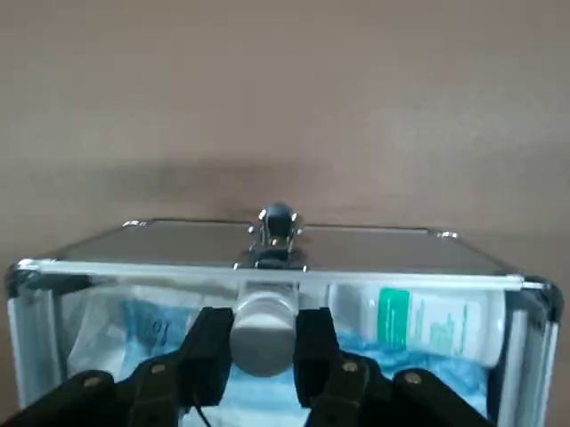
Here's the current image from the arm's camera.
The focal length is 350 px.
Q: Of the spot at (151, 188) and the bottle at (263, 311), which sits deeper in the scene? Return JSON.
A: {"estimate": "spot at (151, 188)"}
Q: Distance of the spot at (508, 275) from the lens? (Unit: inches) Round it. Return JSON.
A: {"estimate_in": 6}
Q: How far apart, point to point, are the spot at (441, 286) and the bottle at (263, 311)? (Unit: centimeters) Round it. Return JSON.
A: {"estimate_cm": 8}
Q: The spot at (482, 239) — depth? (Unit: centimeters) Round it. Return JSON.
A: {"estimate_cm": 26}
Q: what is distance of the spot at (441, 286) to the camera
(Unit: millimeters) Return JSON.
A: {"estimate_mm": 152}
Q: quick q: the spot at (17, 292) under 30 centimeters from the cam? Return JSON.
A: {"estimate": true}
